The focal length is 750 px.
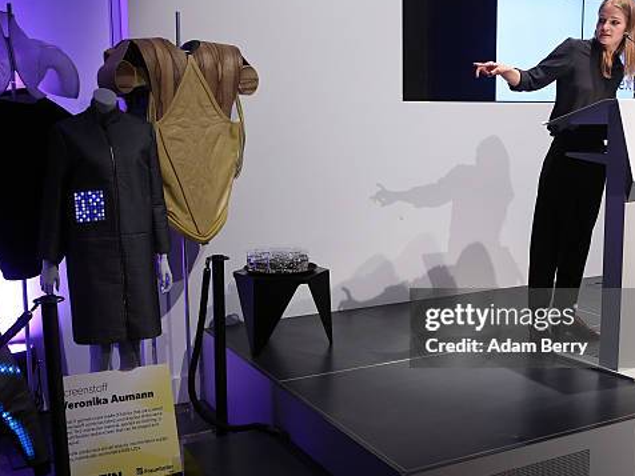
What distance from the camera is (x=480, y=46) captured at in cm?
405

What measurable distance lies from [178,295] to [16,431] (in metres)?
0.94

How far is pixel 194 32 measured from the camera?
3320mm

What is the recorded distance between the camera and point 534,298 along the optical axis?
10.6ft

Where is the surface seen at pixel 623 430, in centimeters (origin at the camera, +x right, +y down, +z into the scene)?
(92, 58, 225)

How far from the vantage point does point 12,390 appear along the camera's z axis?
8.94ft

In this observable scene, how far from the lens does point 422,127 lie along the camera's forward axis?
3930mm

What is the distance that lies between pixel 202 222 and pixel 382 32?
4.91 ft

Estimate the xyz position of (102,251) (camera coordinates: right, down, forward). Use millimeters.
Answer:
(-741, 46, 2605)

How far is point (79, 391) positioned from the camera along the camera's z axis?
2543mm

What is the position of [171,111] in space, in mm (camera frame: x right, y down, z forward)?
(-546, -474, 2824)

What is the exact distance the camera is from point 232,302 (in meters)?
3.61

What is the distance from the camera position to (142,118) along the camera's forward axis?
293 centimetres

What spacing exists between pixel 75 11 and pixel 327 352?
1.77 metres

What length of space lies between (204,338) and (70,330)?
59 centimetres

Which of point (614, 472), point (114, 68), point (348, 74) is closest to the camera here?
point (614, 472)

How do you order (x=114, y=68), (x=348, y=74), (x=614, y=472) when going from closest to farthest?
(x=614, y=472) → (x=114, y=68) → (x=348, y=74)

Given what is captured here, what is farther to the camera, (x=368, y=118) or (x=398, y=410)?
(x=368, y=118)

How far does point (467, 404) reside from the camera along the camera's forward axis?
8.05 feet

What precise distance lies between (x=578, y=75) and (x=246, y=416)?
1964mm

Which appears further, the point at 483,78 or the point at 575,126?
the point at 483,78

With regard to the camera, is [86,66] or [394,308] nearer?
[86,66]

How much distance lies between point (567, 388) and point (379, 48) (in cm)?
198
